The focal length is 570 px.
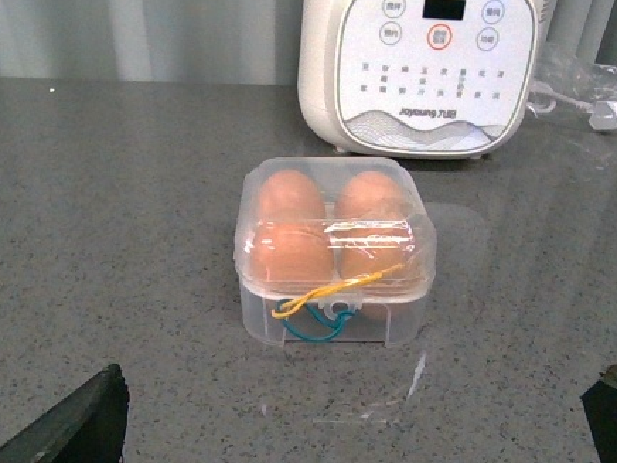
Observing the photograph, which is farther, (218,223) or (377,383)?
(218,223)

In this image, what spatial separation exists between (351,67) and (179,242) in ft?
0.641

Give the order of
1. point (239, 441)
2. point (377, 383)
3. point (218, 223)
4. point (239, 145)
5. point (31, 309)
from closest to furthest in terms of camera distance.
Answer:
point (239, 441) → point (377, 383) → point (31, 309) → point (218, 223) → point (239, 145)

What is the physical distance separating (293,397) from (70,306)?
139 millimetres

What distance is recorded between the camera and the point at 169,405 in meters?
0.248

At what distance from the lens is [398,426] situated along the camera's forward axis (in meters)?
0.244

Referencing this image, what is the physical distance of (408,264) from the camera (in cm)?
27.1

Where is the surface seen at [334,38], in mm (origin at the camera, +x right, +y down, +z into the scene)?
(20, -150, 451)

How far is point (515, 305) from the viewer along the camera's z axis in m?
0.332

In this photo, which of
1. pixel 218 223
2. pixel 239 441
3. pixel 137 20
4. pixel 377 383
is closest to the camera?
pixel 239 441

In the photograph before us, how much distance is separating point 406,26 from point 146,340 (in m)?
0.299

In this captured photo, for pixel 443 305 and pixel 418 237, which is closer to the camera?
pixel 418 237

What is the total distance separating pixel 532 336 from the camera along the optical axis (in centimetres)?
30.5

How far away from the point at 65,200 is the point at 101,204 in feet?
0.095

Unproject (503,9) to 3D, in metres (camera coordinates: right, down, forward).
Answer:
(0.144, -0.164, 0.427)

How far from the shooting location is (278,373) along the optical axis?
27.0 centimetres

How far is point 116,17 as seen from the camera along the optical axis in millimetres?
688

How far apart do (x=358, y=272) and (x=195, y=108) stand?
1.361 ft

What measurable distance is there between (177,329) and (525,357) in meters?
0.182

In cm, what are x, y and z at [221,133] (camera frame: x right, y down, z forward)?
(-8.5, -9.5, 55.9)

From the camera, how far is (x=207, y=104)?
2.127 feet

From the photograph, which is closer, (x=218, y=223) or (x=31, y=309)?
(x=31, y=309)

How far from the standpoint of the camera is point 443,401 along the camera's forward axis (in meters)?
0.259
